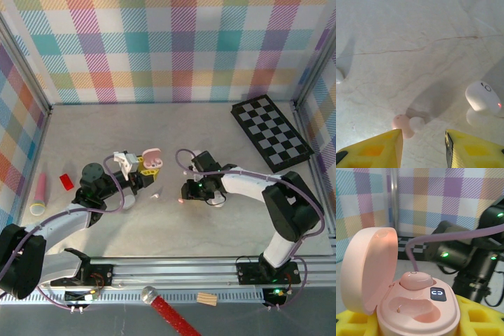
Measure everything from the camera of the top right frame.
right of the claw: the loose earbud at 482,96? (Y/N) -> Y
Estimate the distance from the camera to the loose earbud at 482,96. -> 0.081 m
